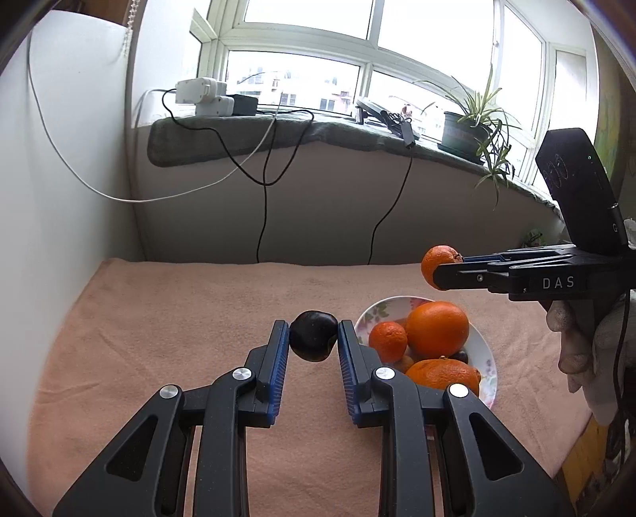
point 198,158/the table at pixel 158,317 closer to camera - the table at pixel 158,317
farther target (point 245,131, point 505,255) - point 245,131
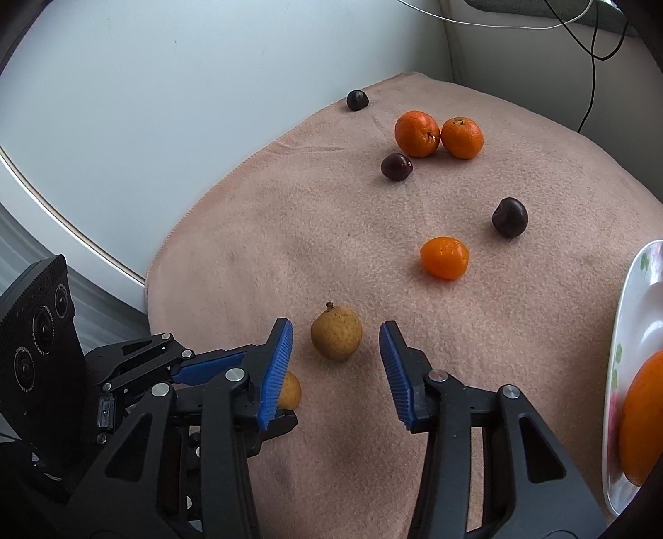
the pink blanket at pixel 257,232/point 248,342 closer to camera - point 248,342
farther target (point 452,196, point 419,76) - point 419,76
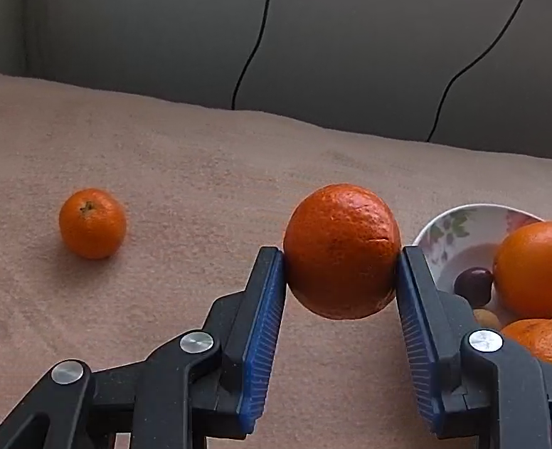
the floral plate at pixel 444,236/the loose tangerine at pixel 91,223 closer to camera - the loose tangerine
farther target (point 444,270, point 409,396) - point 444,270
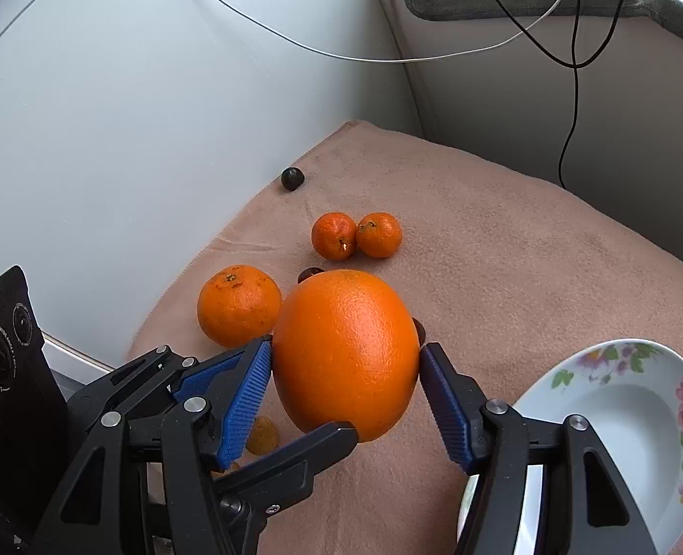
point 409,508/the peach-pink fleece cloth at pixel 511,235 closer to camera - point 409,508
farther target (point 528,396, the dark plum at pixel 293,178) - the dark plum at pixel 293,178
